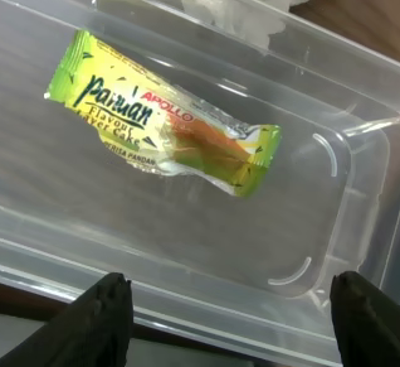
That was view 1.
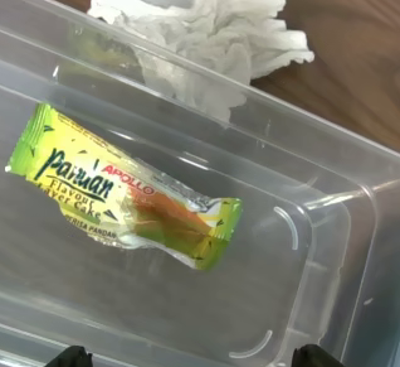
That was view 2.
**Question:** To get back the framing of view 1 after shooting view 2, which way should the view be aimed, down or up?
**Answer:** Down

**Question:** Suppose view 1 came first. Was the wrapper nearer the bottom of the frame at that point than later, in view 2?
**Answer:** No

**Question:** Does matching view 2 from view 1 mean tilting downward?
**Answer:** No

